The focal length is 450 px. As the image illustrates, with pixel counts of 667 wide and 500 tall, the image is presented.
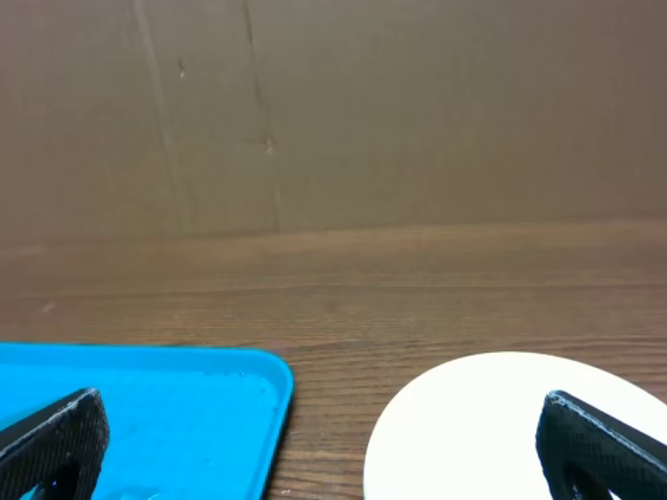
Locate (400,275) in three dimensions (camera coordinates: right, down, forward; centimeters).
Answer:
(7.5, 2.9, 50.9)

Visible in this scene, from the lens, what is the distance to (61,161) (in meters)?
0.646

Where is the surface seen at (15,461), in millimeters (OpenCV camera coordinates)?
(-48, 32, 67)

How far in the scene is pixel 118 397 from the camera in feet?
1.196

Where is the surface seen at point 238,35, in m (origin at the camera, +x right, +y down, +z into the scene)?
(-0.118, -0.266, 0.550)

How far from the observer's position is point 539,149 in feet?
1.848

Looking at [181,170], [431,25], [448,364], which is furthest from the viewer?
[181,170]

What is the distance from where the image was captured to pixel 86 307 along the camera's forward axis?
1.663ft

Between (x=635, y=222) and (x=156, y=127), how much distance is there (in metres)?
0.638

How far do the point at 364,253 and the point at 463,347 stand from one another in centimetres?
20.9

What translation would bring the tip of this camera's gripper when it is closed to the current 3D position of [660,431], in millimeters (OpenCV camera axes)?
(191, 70, 168)

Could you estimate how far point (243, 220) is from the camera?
651 mm

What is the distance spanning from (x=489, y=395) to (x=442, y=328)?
10.1 cm

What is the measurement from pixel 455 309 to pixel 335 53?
335 mm

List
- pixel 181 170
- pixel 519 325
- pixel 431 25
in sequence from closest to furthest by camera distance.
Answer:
pixel 519 325 < pixel 431 25 < pixel 181 170

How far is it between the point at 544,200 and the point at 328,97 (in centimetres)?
30.7

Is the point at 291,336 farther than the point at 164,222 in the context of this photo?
No

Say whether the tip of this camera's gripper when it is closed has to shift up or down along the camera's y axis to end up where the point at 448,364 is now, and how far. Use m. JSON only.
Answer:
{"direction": "down", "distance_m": 0.048}

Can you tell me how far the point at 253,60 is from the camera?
1.840 ft

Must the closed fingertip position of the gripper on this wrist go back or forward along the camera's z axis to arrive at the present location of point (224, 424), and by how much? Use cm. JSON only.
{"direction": "forward", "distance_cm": 23.6}

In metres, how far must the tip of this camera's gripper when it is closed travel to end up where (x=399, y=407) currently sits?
0.223

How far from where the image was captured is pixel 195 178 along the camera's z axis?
634 mm

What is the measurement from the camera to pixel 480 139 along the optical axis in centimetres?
56.7

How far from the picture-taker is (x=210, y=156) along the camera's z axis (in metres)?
0.617

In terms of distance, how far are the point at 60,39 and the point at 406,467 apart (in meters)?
0.648

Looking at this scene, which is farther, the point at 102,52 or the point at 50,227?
the point at 50,227

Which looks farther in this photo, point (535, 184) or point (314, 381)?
point (535, 184)
